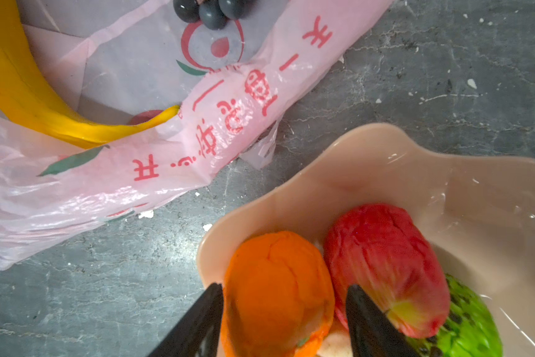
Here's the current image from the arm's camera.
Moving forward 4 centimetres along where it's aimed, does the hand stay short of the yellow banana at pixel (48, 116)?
yes
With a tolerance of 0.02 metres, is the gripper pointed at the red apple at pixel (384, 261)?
no
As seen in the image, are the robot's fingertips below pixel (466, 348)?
No.
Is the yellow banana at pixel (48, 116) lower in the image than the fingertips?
No.
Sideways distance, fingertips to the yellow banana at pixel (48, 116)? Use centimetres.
To line the gripper up with the yellow banana at pixel (48, 116), it needs to move 15.9 centimetres left.
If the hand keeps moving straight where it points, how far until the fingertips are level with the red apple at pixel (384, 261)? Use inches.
In the gripper's forward direction, the gap from the tips to the red apple at pixel (384, 261) measures 0.4 inches.
